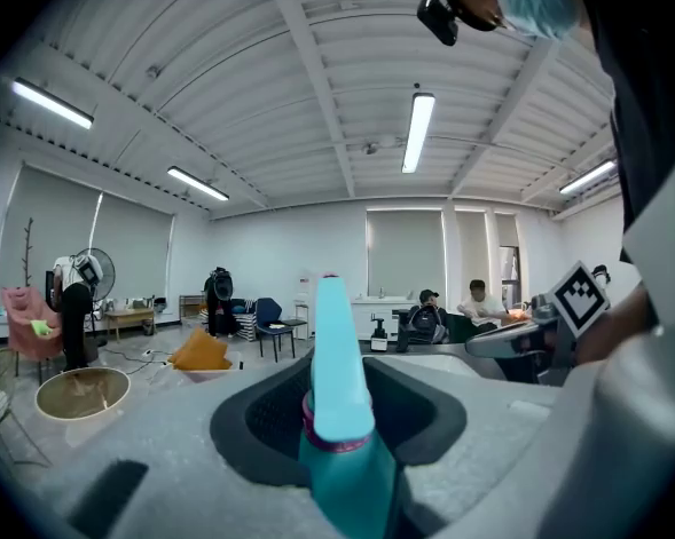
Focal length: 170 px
(1) Depth estimate for pixel (458, 155), please. Roughly is fine.
Solution: Around 7 feet
(2) Taking depth into account, what's the distance between pixel (257, 135) and pixel (177, 258)? Roughly is fine.
Solution: Around 11 feet
(3) Length of the straight line joining pixel (249, 128) and pixel (248, 228)? Roughly is fine.
Solution: Around 8 feet
